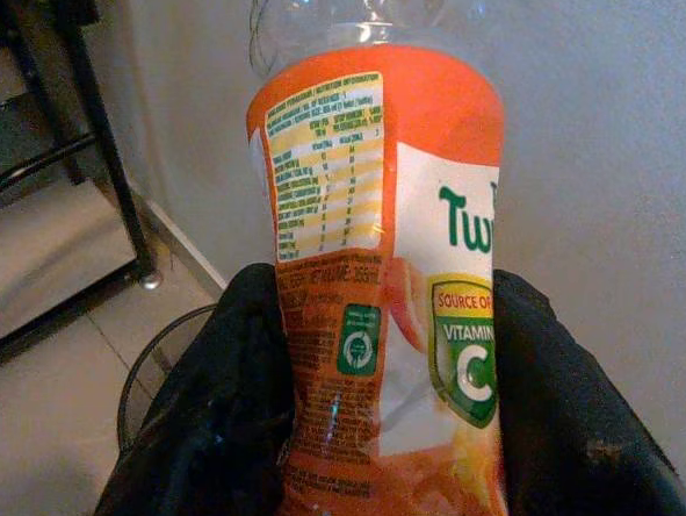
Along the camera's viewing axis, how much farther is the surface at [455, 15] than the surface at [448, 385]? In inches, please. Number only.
0.8
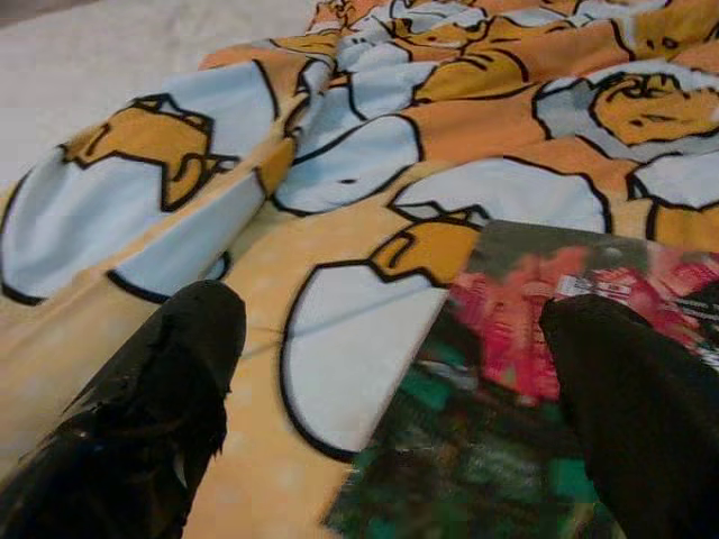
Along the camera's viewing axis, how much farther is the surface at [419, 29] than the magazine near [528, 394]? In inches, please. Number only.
16.8
